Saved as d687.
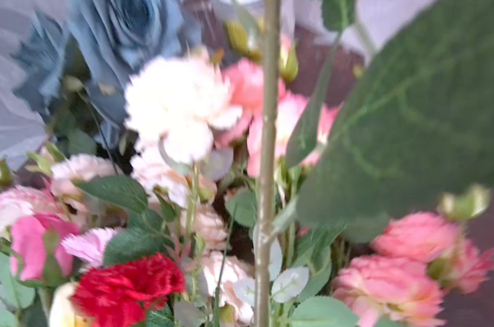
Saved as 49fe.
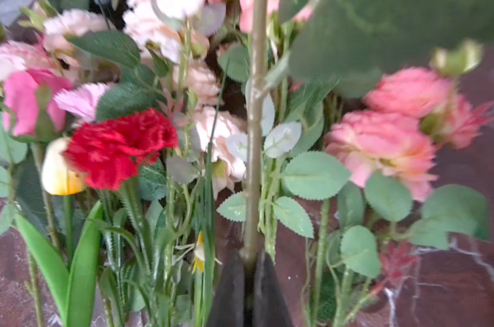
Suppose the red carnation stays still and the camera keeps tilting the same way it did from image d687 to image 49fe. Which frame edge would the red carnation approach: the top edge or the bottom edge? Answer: the top edge
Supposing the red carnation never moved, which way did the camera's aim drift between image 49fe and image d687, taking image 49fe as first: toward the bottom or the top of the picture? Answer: the top
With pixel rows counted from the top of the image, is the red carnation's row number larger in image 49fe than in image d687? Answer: no
